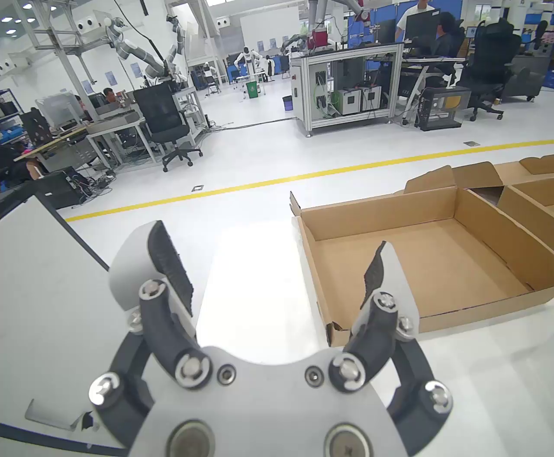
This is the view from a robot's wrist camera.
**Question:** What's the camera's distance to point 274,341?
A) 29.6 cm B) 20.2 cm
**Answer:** A

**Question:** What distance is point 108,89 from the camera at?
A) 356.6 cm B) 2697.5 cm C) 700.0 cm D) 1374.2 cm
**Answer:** A

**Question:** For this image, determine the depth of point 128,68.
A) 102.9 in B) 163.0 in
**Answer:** B

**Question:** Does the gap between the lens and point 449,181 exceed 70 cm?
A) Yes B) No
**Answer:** B

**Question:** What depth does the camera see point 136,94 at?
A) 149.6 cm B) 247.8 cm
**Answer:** B

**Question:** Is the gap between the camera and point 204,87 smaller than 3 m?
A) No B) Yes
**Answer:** A

